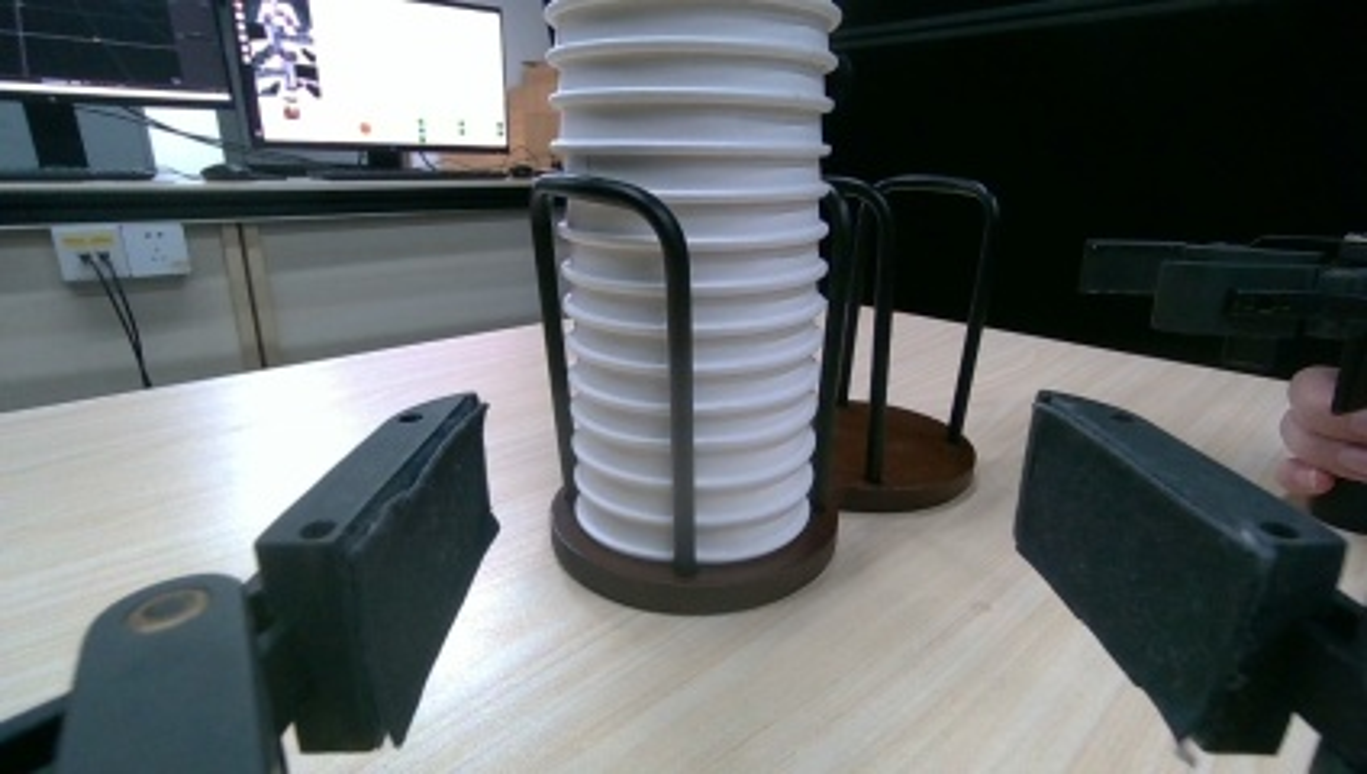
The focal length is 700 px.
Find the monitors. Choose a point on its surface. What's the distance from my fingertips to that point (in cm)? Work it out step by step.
Where the fingertips would meet: at (743, 433), depth ≈ 11.4 cm
Monitors: at (378, 75), depth ≈ 163.1 cm
Forward = object depth - fingertip depth = 163.1 - 11.4 = 151.7 cm
Right of the fingertips ≈ -72.6 cm
Down from the fingertips ≈ -73.8 cm
Distance = √(forward² + right² + down²) = √(151.7² + (-72.6)² + (-73.8)²) = 183.7 cm
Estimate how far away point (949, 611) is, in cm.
22.4
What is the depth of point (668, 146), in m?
0.183
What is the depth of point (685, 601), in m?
0.218
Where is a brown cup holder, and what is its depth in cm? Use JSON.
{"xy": [694, 572], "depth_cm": 22.1}
